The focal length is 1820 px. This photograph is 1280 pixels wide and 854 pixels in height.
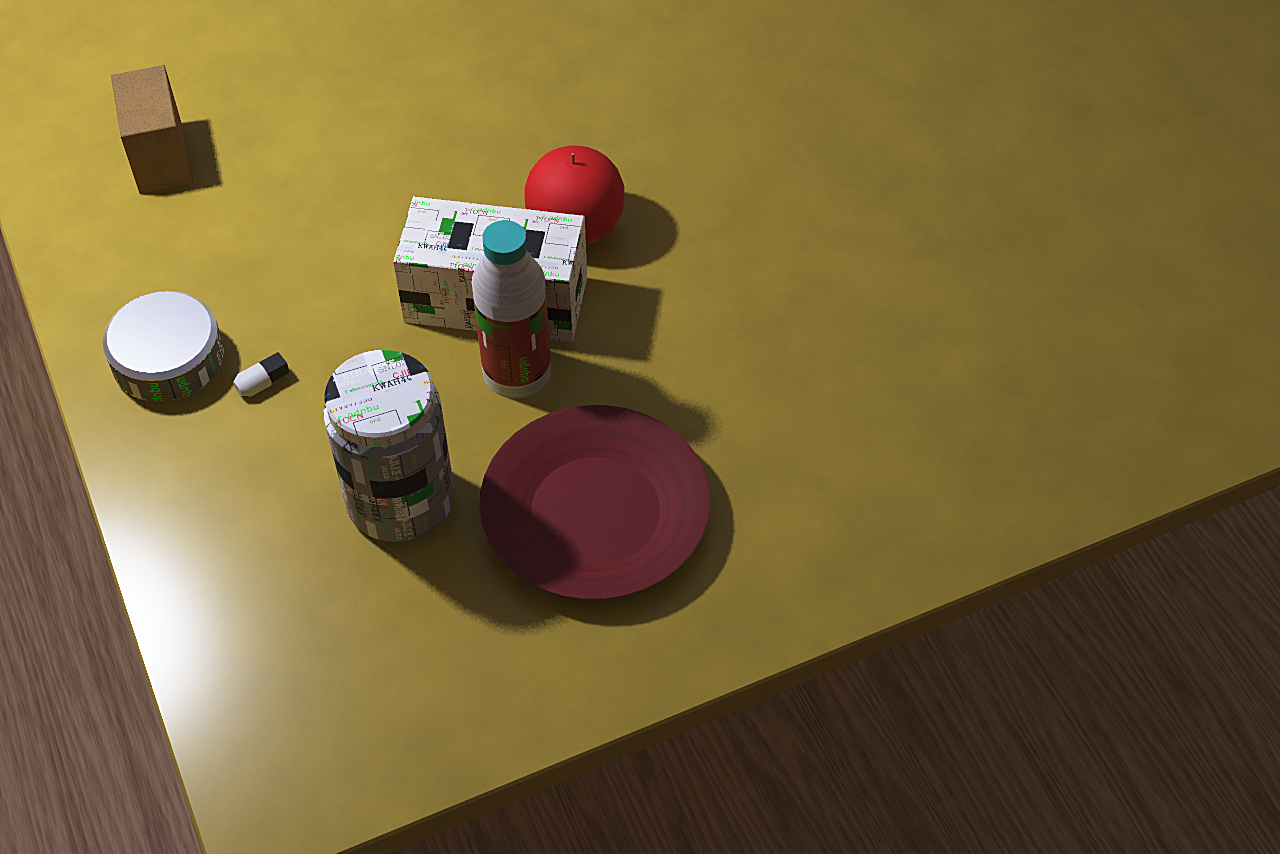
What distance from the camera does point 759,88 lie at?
61.24 inches

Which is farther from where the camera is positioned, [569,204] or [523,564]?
[569,204]

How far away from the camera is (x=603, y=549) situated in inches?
50.56

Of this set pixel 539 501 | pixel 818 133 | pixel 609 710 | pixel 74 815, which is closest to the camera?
pixel 609 710

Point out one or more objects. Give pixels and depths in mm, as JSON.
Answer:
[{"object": "plug", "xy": [261, 375], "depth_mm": 1359}, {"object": "plate", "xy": [594, 501], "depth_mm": 1308}]

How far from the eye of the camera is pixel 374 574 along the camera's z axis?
127.8 centimetres

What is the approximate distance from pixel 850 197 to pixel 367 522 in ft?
1.60

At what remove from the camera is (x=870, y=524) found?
4.266 feet

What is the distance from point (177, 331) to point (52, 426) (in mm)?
905

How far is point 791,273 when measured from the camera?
1436mm

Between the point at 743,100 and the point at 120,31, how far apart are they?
0.55m

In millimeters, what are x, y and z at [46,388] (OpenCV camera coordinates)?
(-724, -47, 2220)

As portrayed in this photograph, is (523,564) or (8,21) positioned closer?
(523,564)

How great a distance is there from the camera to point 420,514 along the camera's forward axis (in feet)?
4.16

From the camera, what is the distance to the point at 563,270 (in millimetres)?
1343

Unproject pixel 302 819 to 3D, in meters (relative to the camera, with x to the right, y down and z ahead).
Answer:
(-0.217, 0.253, 1.172)

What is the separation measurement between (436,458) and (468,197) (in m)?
0.32

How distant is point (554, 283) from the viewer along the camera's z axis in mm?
1341
